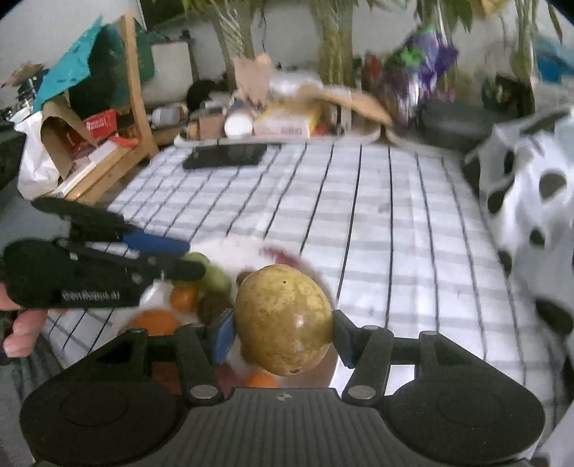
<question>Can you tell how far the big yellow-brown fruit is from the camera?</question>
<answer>The photo places the big yellow-brown fruit at a depth of 11.1 centimeters.</answer>
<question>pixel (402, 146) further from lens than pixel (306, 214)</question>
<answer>Yes.</answer>
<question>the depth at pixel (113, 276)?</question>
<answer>Pixel (113, 276) lies at roughly 12.6 centimeters from the camera.</answer>
